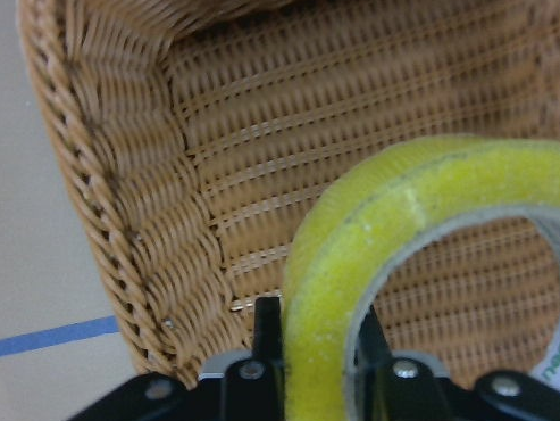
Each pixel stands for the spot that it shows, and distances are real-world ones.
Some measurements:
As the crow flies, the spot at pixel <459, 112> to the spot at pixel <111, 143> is 15.7 cm.
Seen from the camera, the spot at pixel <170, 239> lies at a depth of 22.9 cm.
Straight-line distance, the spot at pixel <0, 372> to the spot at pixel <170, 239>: 16.8 cm.
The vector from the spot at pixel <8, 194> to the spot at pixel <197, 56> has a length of 13.1 cm.
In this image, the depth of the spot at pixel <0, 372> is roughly 31.5 cm.
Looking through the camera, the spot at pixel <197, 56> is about 24.1 cm away.
